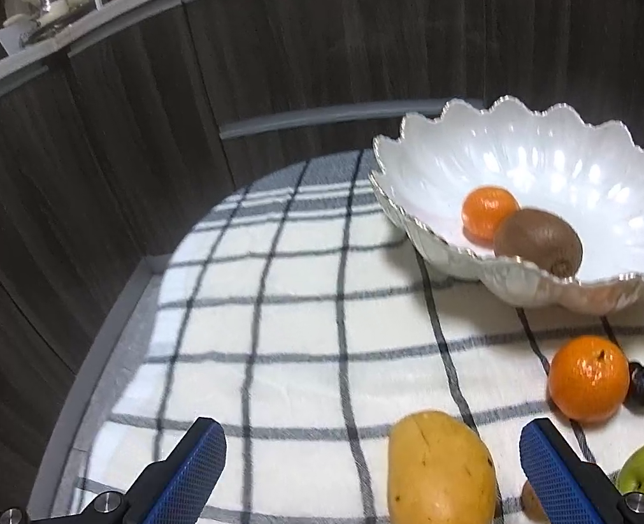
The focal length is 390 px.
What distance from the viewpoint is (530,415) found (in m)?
0.18

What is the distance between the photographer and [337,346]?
0.24m

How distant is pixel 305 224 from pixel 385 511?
260 mm

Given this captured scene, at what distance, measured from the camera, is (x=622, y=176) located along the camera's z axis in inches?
11.48

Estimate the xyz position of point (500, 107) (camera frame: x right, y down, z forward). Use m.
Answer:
(0.183, -0.171, 0.364)

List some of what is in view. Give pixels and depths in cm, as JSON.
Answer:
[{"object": "white scalloped bowl", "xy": [620, 161], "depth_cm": 29.5}, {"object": "mango", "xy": [439, 486], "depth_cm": 13.3}]

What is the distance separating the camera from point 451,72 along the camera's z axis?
0.71m

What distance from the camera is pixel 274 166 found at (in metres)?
0.91

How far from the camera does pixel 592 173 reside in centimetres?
31.7

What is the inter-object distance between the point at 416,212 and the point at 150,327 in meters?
0.95

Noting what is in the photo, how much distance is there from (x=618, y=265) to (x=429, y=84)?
613 millimetres

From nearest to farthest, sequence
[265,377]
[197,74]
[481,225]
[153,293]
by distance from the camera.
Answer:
1. [265,377]
2. [481,225]
3. [197,74]
4. [153,293]

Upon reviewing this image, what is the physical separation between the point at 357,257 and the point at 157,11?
0.77m

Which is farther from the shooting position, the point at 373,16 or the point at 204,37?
the point at 204,37

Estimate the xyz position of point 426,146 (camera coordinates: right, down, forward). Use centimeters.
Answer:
(9.5, -11.1, 35.0)

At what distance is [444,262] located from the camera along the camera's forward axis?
0.22m

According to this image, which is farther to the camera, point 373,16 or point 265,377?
point 373,16

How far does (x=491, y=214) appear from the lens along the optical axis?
266 mm
